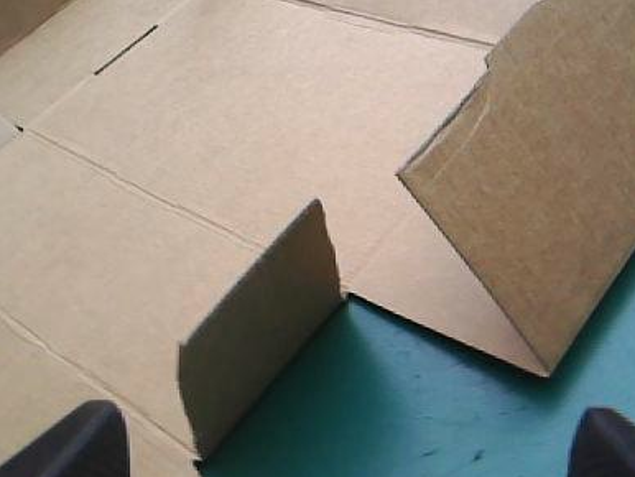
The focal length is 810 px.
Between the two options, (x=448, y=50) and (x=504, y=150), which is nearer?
(x=504, y=150)

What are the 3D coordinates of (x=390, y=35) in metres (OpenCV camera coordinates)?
(0.044, -0.122, 0.487)

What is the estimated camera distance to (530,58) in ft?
0.960

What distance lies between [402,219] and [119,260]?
14.6 centimetres

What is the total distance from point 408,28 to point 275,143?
115 mm

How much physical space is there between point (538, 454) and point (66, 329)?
22.8cm

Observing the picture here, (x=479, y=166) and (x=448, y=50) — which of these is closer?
(x=479, y=166)

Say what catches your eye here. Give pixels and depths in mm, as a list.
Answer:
- big wall (589, 137): 309 mm

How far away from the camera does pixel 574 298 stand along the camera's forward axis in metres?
0.306

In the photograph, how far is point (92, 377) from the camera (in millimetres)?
370

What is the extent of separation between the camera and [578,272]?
0.307 m

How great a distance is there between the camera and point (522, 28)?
292 mm

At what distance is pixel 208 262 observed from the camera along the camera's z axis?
399mm

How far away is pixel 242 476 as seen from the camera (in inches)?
12.48

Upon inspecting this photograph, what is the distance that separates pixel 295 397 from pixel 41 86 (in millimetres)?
320

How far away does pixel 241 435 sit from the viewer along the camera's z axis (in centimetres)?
32.9

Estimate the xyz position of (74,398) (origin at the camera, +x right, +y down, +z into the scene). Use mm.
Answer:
(-108, 71, 365)

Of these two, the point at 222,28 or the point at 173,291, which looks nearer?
the point at 173,291
